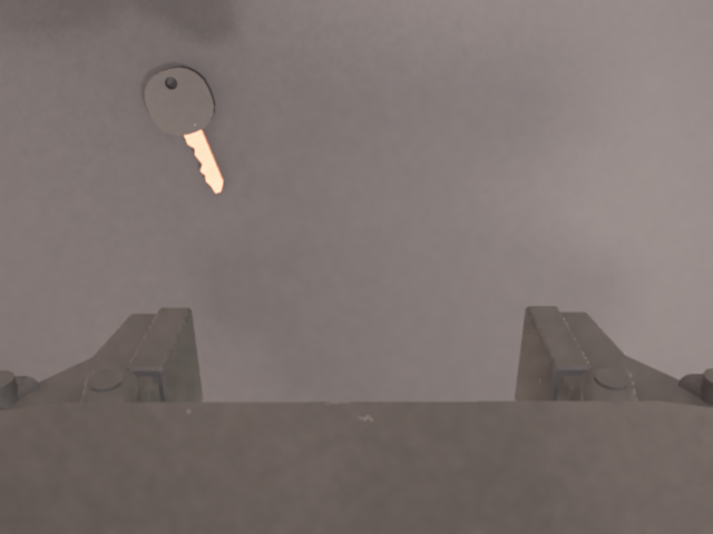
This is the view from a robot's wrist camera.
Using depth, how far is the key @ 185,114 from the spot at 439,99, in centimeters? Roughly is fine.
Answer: 8cm
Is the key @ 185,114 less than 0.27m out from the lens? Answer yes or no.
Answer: Yes
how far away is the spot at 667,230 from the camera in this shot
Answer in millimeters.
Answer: 237mm
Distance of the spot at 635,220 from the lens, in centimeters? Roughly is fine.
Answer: 24cm
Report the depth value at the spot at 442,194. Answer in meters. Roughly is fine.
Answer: 0.23m
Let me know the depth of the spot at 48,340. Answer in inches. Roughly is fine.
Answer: 10in
